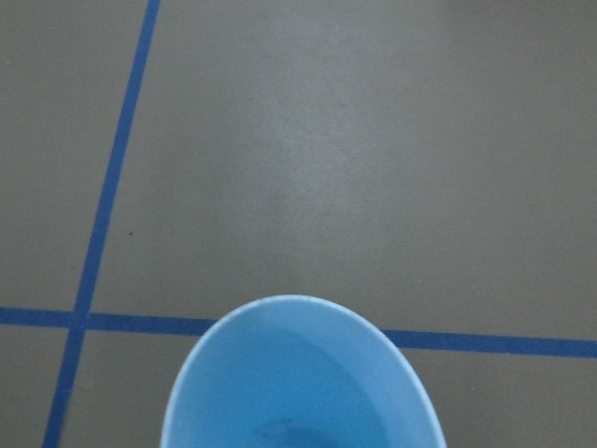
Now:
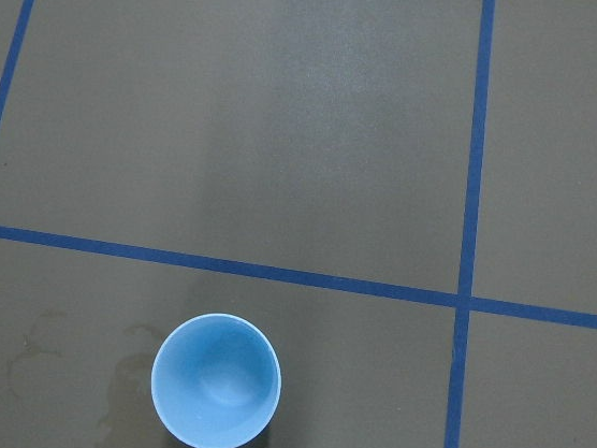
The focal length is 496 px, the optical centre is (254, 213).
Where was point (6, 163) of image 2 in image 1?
[131, 236]
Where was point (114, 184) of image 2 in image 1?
[277, 252]
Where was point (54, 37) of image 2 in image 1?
[176, 91]
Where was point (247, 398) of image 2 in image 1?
out of view
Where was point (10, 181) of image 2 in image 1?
[138, 257]
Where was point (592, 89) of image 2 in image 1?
out of view
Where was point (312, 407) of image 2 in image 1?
out of view
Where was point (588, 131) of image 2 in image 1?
out of view
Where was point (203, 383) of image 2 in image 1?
out of view
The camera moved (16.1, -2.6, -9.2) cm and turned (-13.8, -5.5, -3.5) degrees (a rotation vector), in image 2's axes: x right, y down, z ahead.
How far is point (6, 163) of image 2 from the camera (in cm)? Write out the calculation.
Match in image 1: (131, 236)
Lens distortion: small
Without the rotation = (131, 236) rotated by (13.8, 5.5, 3.5) degrees = (181, 110)
Disparity in x = 181 - 6 = 175 px
Pixels from centre = 181 - 254 = -73 px
Depth = (focal length · move right - pixels from centre · move ahead) / disparity = (496 · 16.1 - (-73) · (-9.2)) / 175 = (7985.6 - 671.6) / 175 = 7314 / 175 = 41.8 cm
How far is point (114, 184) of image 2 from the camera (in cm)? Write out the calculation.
Match in image 1: (277, 252)
Lens distortion: small
Without the rotation = (277, 252) rotated by (13.8, 5.5, 3.5) degrees = (327, 134)
Disparity in x = 327 - 114 = 213 px
Pixels from centre = 327 - 254 = 73 px
Depth = (focal length · move right - pixels from centre · move ahead) / disparity = (496 · 16.1 - 73 · (-9.2)) / 213 = (7985.6 - (-671.6)) / 213 = 8657.2 / 213 = 40.6 cm
